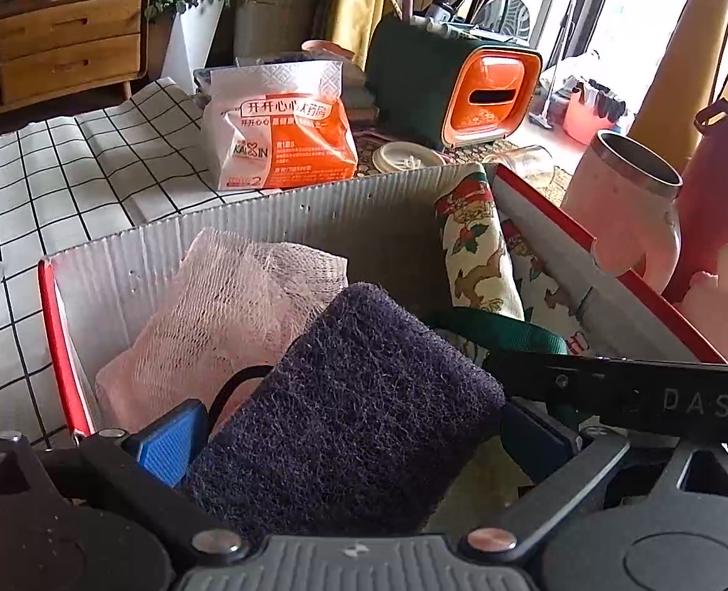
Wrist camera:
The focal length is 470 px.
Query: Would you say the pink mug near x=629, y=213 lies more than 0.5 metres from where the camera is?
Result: no
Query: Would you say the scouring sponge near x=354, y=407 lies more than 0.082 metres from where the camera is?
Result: yes
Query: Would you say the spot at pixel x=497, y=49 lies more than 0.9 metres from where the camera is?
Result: no
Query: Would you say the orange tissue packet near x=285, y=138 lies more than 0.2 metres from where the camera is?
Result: yes
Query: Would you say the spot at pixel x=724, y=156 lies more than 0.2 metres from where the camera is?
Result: yes
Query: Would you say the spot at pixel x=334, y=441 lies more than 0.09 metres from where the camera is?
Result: yes
